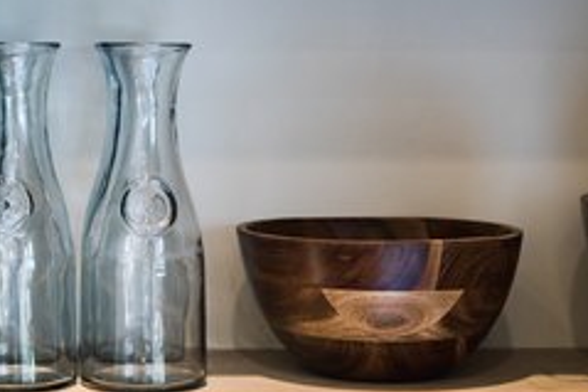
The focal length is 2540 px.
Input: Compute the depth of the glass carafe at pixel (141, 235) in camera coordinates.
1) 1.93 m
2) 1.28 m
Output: 1
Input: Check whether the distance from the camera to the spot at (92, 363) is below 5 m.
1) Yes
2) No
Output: 1
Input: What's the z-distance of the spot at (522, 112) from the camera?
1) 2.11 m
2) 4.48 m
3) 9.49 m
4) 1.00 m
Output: 1
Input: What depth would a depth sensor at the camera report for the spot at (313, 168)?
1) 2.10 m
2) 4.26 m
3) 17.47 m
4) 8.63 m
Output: 1
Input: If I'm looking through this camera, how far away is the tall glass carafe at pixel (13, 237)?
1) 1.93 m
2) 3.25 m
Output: 1
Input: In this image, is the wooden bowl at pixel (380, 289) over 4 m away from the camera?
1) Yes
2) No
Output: 2
